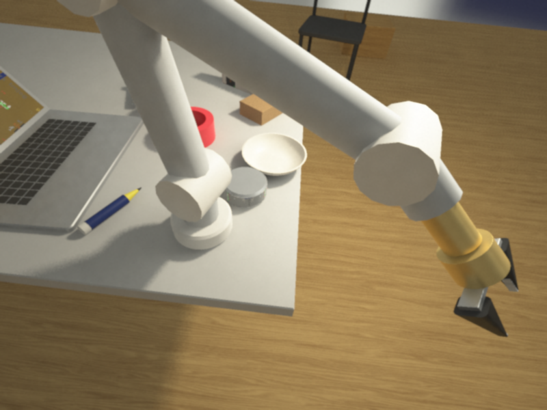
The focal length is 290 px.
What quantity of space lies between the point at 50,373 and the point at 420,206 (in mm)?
1204

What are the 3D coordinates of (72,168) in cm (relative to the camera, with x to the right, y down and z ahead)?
(-39.9, -7.3, 56.9)

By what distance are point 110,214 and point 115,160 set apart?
0.149 meters

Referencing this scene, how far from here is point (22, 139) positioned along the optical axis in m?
0.619

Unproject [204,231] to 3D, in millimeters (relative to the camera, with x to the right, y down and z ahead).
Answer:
(-110, 42, 460)

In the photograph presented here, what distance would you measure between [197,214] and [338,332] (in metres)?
0.882

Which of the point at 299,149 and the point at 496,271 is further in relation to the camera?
the point at 299,149

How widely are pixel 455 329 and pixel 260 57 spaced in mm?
1271

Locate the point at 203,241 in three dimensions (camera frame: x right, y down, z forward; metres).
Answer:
(-0.112, 0.058, 0.457)

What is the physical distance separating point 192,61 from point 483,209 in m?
1.614

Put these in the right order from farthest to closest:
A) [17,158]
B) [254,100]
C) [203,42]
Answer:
1. [254,100]
2. [17,158]
3. [203,42]

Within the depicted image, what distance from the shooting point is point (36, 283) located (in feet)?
1.448

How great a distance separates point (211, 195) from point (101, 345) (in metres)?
0.917

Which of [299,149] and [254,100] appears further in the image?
[254,100]

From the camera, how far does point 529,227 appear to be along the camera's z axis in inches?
58.58

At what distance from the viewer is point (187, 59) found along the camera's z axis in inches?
38.46

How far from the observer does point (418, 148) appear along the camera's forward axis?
0.822 ft

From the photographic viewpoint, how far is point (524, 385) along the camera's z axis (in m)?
0.991

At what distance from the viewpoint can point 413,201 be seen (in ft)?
0.949

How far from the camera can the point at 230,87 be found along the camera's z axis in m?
0.863

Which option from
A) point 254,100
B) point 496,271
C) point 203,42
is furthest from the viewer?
point 254,100

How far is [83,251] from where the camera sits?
461mm

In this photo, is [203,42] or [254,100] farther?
[254,100]
